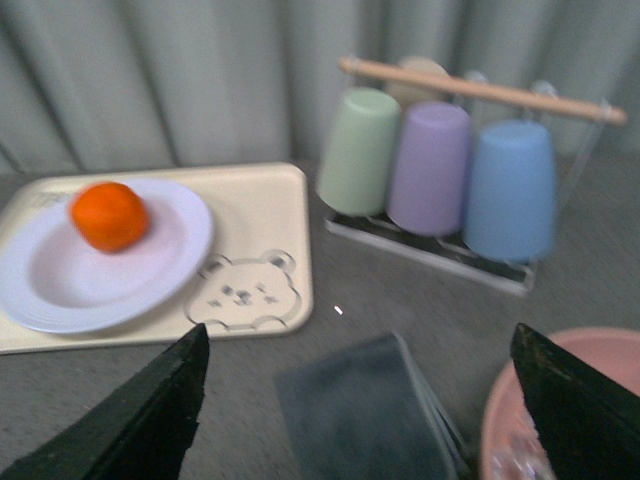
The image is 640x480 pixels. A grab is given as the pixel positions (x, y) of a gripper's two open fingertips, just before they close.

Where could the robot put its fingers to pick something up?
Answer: [[73, 238], [148, 198]]

